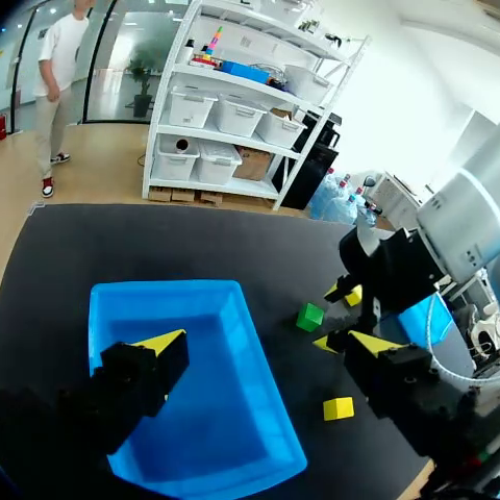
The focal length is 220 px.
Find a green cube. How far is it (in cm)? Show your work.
Pixel: (310, 317)
Opposite edges: (304, 330), (316, 306)
Size in the image = √((316 - 304)² + (330 - 306)²) = 27 px
True size ≈ 4.1 cm
Distance = focal length × true size / size in the image = 220 × 4.1 / 27 = 33.4 cm
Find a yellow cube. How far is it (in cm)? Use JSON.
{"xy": [338, 408], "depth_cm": 22.6}
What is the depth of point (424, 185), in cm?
273.4
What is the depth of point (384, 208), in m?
3.002
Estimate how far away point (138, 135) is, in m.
1.929
